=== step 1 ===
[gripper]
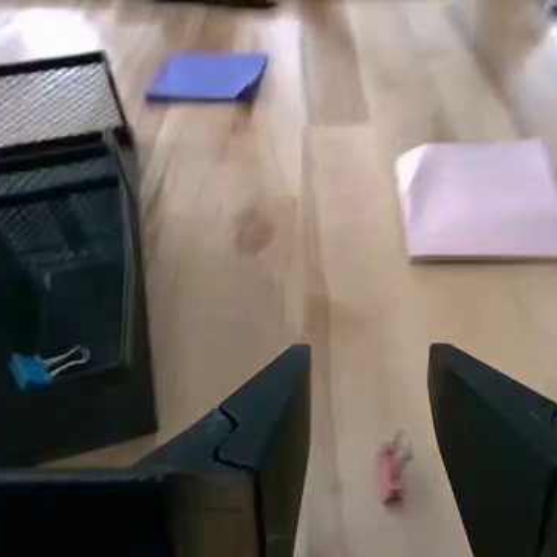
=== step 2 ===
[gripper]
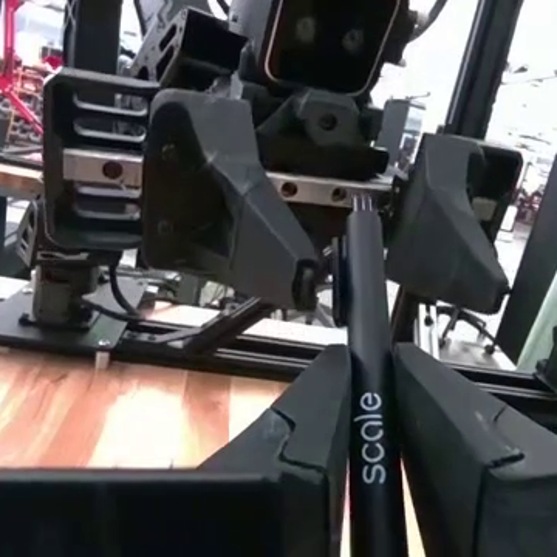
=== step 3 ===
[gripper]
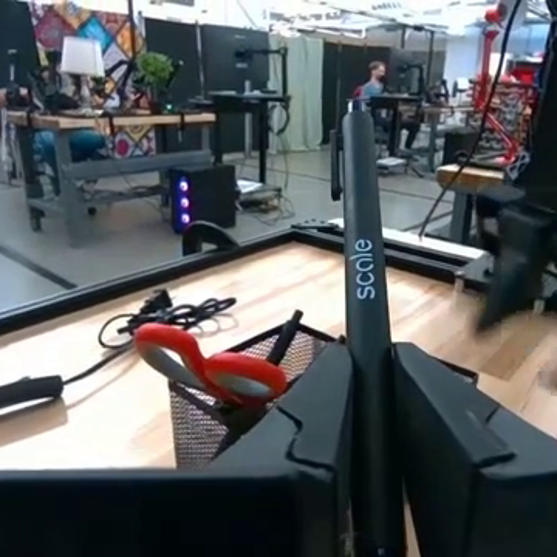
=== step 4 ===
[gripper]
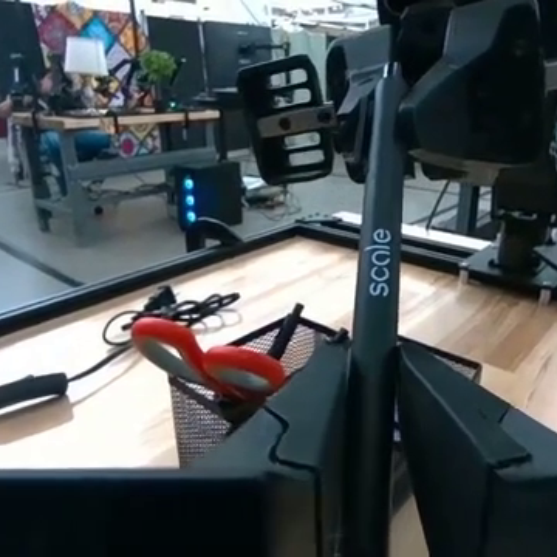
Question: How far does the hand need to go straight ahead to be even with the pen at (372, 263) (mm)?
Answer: 10 millimeters

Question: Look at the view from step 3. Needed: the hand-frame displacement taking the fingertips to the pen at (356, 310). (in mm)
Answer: Left: 5 millimeters / up: 13 millimeters / forward: 4 millimeters

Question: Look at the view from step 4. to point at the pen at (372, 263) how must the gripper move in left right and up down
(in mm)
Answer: Left: 1 millimeter / up: 21 millimeters

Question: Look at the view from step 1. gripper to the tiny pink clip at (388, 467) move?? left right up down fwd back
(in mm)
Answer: Right: 8 millimeters / down: 57 millimeters / forward: 36 millimeters

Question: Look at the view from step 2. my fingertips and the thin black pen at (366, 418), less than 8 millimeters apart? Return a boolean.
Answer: False

